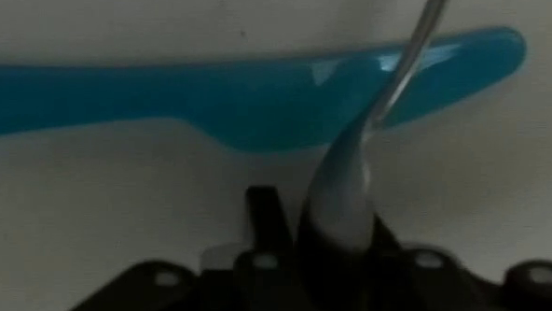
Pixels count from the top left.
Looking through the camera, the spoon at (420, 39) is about 170 mm away.
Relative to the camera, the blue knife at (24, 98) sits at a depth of 158 mm.
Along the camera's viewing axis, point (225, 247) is 157 mm out.
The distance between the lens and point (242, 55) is 167 mm.
